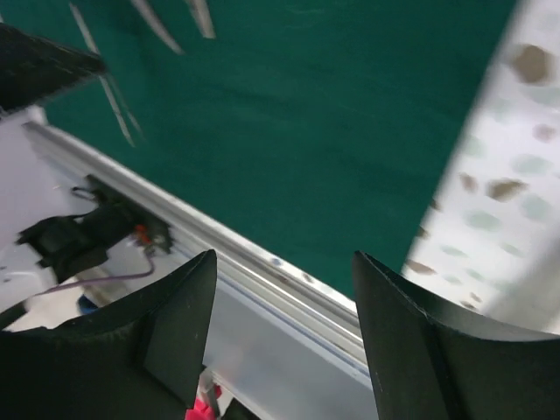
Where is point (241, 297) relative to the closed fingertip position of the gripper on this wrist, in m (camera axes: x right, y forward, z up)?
(-0.066, 0.358, -0.104)

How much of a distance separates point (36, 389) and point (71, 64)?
28.7 cm

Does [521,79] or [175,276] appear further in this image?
[521,79]

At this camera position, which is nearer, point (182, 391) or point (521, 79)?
point (182, 391)

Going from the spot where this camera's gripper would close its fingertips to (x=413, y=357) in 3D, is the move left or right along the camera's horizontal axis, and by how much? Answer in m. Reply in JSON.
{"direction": "right", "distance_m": 0.030}

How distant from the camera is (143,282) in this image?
762 millimetres

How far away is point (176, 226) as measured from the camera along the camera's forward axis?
49.5 cm

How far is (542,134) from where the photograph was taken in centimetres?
17.6

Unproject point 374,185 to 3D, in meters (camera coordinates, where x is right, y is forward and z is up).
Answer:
(0.064, 0.252, 0.022)

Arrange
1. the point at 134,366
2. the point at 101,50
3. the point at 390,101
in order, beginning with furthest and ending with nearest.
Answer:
the point at 101,50 → the point at 390,101 → the point at 134,366

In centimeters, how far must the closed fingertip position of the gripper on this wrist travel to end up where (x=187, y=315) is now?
5.5

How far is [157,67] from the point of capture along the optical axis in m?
0.32

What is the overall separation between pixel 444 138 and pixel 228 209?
0.809ft

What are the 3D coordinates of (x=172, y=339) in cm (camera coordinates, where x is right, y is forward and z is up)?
(-3.0, 9.1, -3.3)

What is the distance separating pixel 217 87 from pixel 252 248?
0.632 feet

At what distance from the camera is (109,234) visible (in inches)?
20.45

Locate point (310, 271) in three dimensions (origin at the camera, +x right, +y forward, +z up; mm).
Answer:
(25, 364, -59)

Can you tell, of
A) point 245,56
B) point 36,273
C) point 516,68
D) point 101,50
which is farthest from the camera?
point 36,273

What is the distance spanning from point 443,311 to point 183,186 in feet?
1.24

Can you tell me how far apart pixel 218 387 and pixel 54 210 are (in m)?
0.65

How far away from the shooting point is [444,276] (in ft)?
0.87

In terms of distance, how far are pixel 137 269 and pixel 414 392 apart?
0.75 metres

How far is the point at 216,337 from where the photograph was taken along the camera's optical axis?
0.69 meters

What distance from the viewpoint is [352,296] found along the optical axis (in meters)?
0.35

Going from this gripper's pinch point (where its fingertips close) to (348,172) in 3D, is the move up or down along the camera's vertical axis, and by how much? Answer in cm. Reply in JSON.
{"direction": "up", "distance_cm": 5.0}

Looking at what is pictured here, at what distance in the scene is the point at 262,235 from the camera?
0.38m

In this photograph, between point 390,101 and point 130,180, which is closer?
point 390,101
